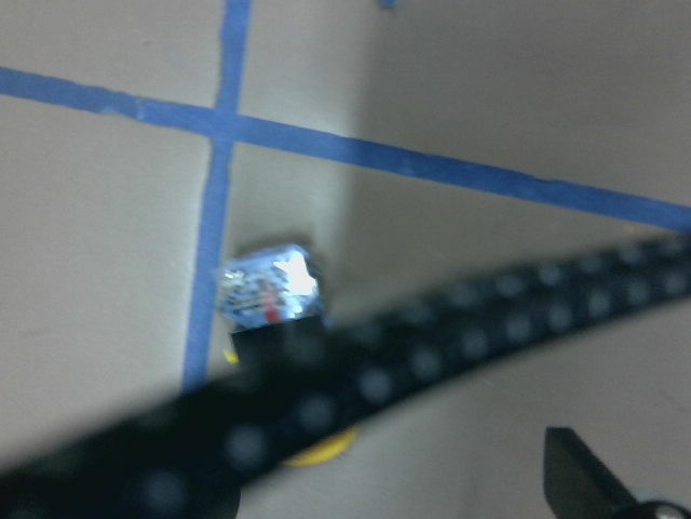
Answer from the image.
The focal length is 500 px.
The depth of pixel <409, 237> is 19.9 cm.
In camera coordinates, pixel <552, 372> has a depth of 21.1 cm.
The distance from the camera to pixel <534, 442> is 21.9 cm.
Looking through the camera, pixel <584, 217> is about 19.7 cm away.
The segment joining pixel <584, 217> and pixel <613, 117> has a length of 3.9 cm.
A string stretched from pixel <409, 237> to pixel <552, 372> would measure 8.4 cm.
The photo places pixel <613, 117> at a depth of 18.9 cm.
